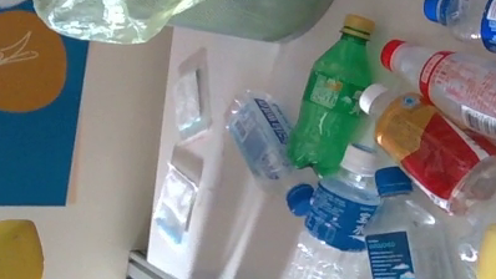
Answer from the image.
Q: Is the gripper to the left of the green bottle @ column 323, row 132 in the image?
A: yep
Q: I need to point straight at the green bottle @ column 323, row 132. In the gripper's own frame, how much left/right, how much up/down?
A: right by 6.3 cm / down by 19.4 cm
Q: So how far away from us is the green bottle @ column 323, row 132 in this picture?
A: 47.3 cm
